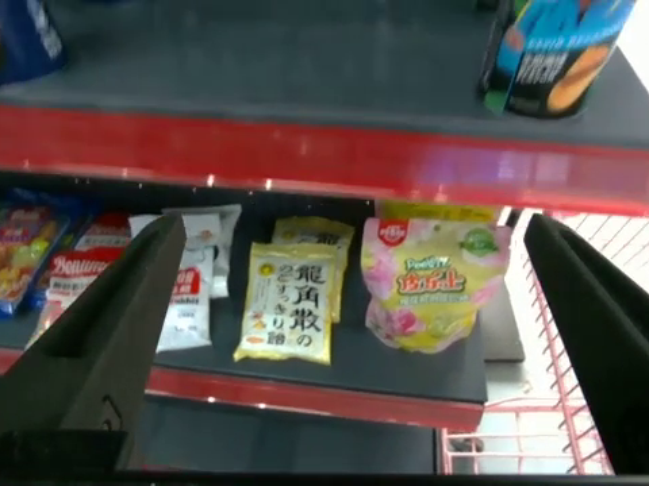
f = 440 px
width of the yellow packet at (291, 269)? -> 12.3 cm
distance from camera to the blue can at (0, 34)? -> 26.6 cm
Estimate the true distance between the blue can at (0, 34) and the yellow packet at (291, 269). -> 46.6 cm
Camera-to-yellow packet at (291, 269) range? -> 67.2 cm
